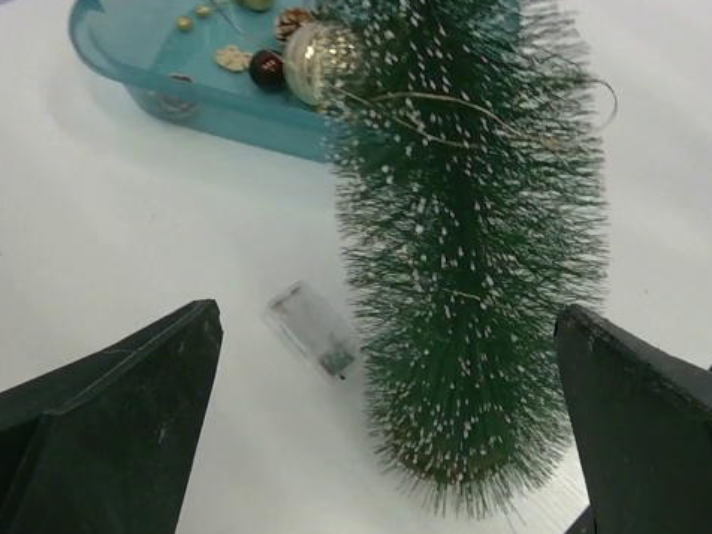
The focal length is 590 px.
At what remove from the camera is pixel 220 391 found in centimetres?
42.4

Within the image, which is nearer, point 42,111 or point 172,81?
point 172,81

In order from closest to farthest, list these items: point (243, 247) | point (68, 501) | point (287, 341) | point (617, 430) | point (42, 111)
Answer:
point (68, 501) → point (617, 430) → point (287, 341) → point (243, 247) → point (42, 111)

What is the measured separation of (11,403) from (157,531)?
0.044 meters

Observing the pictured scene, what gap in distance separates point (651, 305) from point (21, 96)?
0.590 m

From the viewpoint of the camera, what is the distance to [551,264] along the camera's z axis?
226 mm

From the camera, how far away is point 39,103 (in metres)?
0.540

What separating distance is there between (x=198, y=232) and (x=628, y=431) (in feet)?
1.394

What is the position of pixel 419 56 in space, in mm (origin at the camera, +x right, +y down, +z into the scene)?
(21, -69, 188)

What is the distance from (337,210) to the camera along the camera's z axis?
500 millimetres

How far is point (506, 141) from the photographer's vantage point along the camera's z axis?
200mm

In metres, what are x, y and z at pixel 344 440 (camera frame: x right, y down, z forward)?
(-0.007, 0.121, 0.412)

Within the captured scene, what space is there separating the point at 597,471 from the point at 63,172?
505mm

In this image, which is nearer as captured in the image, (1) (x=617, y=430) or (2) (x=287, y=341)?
(1) (x=617, y=430)

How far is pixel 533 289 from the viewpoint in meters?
0.231

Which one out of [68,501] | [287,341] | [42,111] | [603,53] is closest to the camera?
[68,501]

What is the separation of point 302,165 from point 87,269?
19.6 centimetres

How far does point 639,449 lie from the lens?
9.8cm

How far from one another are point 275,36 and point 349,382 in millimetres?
360

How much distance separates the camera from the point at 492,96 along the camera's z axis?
0.193 metres

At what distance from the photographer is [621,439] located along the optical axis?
10.5 cm

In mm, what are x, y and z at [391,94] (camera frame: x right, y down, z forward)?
(12, -58, 196)

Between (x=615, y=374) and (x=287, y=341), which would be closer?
(x=615, y=374)
